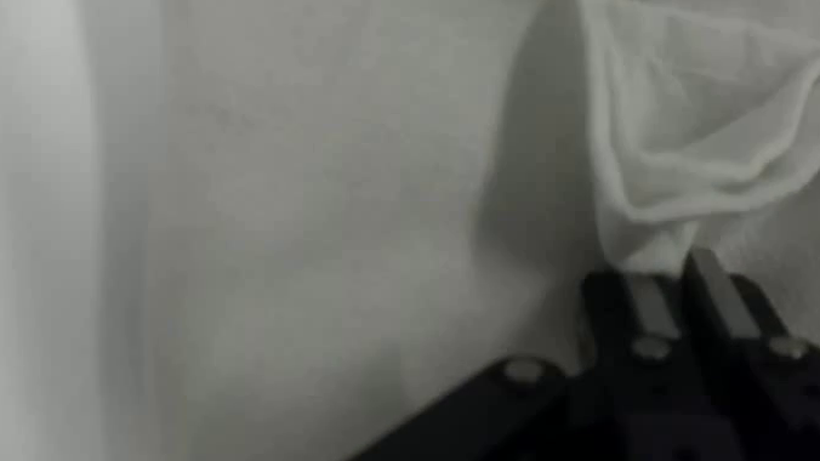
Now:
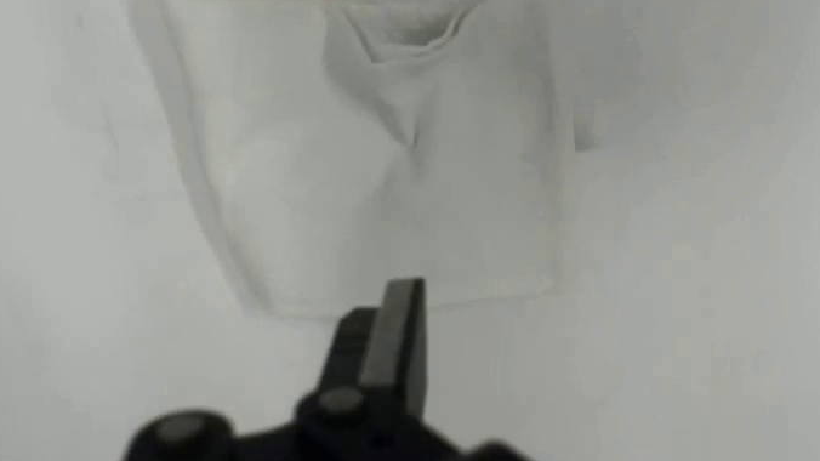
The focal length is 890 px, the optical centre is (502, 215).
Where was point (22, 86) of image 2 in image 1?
out of view
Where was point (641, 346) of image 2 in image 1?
out of view
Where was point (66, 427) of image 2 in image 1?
out of view
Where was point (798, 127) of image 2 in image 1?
out of view
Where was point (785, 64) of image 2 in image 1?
out of view
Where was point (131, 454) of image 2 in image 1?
on the gripper
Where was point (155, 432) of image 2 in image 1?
on the gripper
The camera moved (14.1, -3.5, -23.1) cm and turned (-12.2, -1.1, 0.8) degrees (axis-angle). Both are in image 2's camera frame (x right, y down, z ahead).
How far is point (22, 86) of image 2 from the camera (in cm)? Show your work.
In image 1: out of view, so can't triangulate
Estimated depth ≈ 37.1 cm
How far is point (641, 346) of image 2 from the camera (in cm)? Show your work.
In image 1: out of view, so can't triangulate
Estimated depth ≈ 44.2 cm
